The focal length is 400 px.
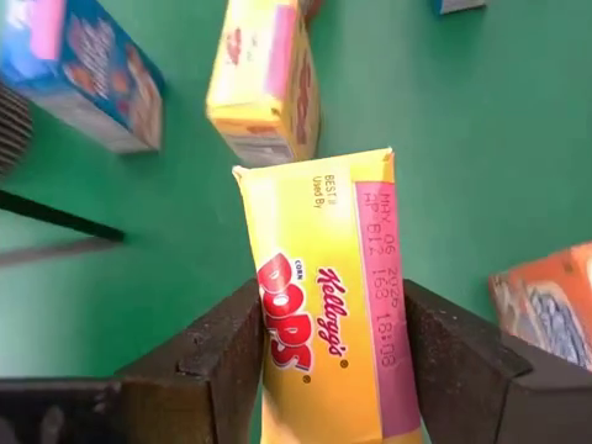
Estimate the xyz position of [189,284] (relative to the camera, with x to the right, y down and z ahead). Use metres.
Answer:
(-0.083, 0.049, 0.312)

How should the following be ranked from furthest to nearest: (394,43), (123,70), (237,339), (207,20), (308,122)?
(207,20) → (394,43) → (123,70) → (308,122) → (237,339)

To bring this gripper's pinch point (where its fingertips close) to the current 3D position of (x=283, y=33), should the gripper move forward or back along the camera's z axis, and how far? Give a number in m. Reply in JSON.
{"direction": "forward", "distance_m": 0.093}

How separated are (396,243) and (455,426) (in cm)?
3.9

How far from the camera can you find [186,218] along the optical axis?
324mm

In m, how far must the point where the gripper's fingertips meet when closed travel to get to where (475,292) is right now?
0.20

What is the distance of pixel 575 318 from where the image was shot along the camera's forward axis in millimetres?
176

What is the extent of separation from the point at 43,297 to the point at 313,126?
0.26 meters

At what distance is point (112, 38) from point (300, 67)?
0.15 meters

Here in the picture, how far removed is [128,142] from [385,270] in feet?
0.94

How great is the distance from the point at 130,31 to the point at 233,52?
0.23m

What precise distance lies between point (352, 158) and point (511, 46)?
0.975ft

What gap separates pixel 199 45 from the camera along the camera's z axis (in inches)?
14.12

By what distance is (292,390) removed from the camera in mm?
89

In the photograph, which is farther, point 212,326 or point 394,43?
point 394,43

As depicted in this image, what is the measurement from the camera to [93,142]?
13.95 inches

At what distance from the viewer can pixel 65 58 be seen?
0.774ft

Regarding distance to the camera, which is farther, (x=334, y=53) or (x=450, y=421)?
(x=334, y=53)

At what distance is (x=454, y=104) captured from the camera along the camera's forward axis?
309mm

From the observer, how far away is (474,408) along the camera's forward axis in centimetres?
6.7

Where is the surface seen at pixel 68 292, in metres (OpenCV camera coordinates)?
(-0.188, 0.059, 0.327)

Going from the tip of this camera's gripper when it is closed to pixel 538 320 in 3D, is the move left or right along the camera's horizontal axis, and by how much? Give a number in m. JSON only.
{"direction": "right", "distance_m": 0.119}

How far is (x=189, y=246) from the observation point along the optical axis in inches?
12.54

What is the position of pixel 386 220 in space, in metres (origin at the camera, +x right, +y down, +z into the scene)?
(0.021, 0.000, 0.091)

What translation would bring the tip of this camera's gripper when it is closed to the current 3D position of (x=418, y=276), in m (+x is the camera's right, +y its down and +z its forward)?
(0.078, 0.019, 0.176)

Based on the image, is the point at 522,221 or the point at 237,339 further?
the point at 522,221

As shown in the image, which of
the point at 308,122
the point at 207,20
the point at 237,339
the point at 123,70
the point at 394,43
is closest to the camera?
the point at 237,339
